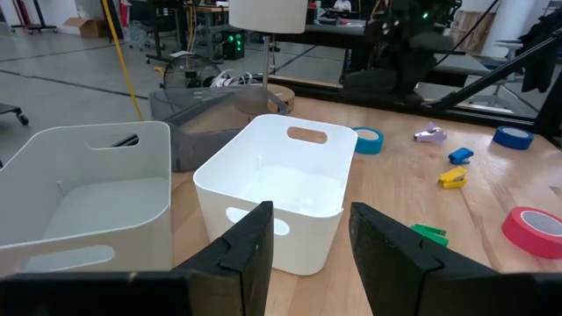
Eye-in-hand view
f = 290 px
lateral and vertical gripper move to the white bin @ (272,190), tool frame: 2.5cm left; 11.1cm down
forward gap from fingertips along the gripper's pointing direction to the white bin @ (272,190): 24.9cm
